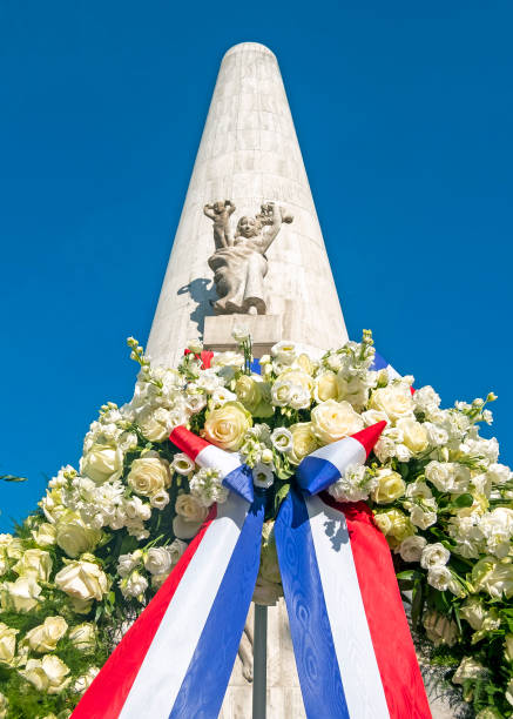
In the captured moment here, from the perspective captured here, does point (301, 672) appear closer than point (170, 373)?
Yes

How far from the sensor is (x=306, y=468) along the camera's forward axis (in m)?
2.70

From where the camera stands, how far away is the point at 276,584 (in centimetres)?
283

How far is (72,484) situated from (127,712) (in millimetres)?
935

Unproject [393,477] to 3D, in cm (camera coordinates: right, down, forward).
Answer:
(51, 44, 266)

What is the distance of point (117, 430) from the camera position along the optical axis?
10.2 feet

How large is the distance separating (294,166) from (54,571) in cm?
882

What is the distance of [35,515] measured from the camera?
3580 mm

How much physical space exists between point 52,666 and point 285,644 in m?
3.68

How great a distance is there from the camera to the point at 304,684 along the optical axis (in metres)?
2.38

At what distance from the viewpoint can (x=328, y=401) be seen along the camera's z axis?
2814mm

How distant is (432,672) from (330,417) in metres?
1.01

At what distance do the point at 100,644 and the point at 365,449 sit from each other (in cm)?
131

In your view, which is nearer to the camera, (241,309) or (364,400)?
(364,400)

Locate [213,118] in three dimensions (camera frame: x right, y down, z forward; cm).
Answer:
(-72, -399, 1175)

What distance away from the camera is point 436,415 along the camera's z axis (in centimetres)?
295

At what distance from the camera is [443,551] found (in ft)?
8.42

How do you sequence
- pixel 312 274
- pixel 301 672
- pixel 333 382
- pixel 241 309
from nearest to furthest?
pixel 301 672 → pixel 333 382 → pixel 241 309 → pixel 312 274

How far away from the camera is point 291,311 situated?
8164 millimetres

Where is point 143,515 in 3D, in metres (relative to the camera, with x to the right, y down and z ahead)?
(-0.44, 0.61, 2.78)

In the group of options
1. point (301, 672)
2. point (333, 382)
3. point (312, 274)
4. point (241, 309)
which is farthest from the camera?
point (312, 274)

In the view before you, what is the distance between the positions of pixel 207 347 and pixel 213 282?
3208 millimetres
